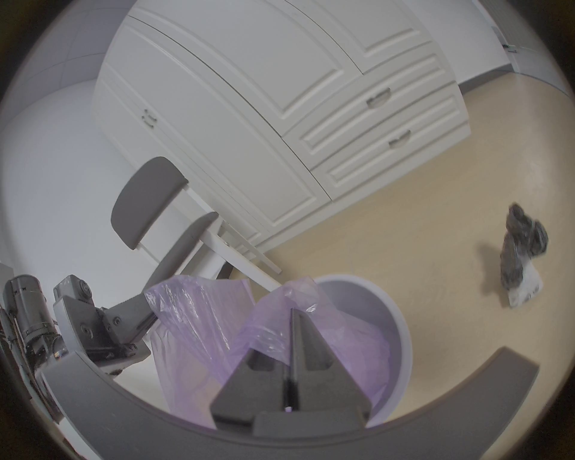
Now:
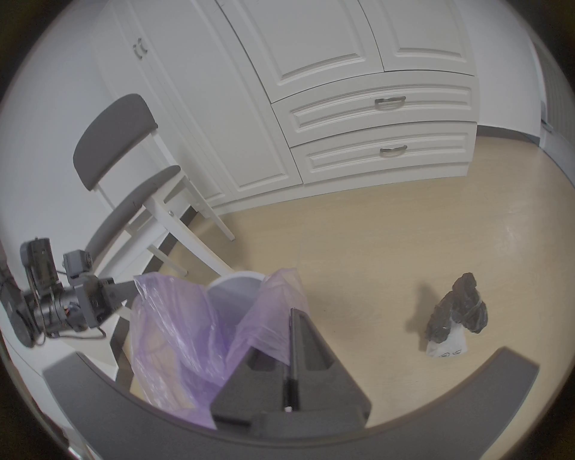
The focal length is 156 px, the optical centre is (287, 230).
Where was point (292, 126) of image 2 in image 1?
[306, 151]
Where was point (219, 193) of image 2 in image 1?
[255, 233]
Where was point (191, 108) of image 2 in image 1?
[212, 162]
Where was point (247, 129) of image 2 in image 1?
[267, 166]
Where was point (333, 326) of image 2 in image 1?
[411, 320]
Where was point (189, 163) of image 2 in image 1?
[221, 210]
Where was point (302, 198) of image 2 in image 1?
[334, 214]
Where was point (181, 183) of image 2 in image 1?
[222, 227]
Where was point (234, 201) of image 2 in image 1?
[270, 237]
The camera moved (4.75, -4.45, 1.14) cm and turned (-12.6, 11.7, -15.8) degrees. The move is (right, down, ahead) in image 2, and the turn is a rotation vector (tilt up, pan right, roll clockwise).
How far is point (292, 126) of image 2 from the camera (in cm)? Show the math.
Match in image 1: (306, 151)
Lens distortion: too large to triangulate
Estimated depth: about 50.9 cm
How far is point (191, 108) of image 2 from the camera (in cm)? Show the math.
Match in image 1: (212, 162)
Lens distortion: too large to triangulate
Estimated depth: about 48.6 cm
